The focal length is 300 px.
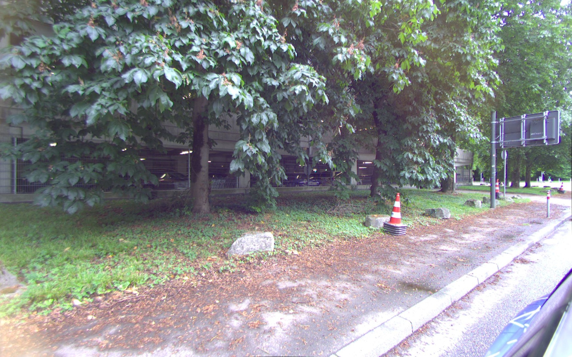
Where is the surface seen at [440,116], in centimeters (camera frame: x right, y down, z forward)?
(477, -170, 892)

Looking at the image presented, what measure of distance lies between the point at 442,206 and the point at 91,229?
11.5 m

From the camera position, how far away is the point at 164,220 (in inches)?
244

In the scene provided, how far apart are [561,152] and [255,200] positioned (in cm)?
3304

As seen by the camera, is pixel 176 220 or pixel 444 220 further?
pixel 444 220

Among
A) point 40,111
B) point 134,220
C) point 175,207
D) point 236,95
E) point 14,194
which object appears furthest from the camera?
point 14,194

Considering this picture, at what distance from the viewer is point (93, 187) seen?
461 centimetres

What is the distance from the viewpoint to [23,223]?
5.33 metres

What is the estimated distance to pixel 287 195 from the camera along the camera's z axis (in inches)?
521

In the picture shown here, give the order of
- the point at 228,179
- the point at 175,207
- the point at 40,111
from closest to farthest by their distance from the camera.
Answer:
1. the point at 40,111
2. the point at 175,207
3. the point at 228,179

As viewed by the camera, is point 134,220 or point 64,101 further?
point 134,220

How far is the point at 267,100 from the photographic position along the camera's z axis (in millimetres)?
3823

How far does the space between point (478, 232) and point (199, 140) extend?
7129 millimetres

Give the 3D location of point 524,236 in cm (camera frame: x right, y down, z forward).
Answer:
(560, 137, 683)

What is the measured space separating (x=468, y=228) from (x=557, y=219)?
4632 mm

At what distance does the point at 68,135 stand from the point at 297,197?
28.4 feet

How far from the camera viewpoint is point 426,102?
29.5 ft

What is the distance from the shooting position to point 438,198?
14889mm

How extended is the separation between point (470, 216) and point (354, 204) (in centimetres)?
393

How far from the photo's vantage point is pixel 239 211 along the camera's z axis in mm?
7650

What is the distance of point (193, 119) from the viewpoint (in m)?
7.00

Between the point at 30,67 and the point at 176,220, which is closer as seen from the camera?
the point at 30,67

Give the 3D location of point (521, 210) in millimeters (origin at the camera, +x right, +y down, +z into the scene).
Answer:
(9762, 1398, 12078)
